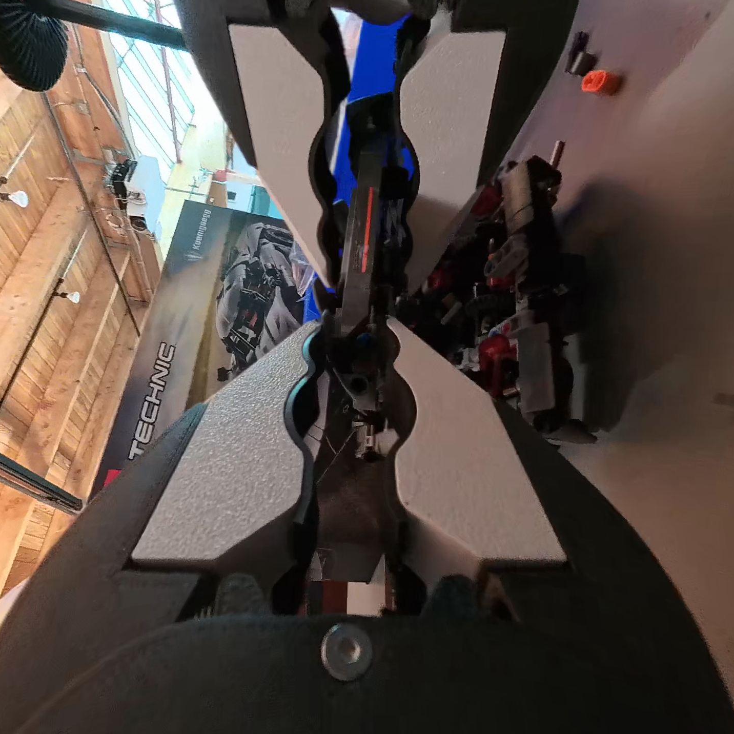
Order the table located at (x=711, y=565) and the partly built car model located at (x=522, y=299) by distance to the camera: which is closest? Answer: The table
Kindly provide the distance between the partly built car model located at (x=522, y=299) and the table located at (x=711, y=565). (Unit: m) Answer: About 0.101 meters
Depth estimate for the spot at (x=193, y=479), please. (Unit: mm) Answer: About 75 millimeters
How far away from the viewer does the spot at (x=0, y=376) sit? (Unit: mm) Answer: About 3049 millimeters
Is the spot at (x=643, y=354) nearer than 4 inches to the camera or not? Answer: No
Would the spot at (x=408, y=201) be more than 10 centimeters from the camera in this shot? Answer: Yes
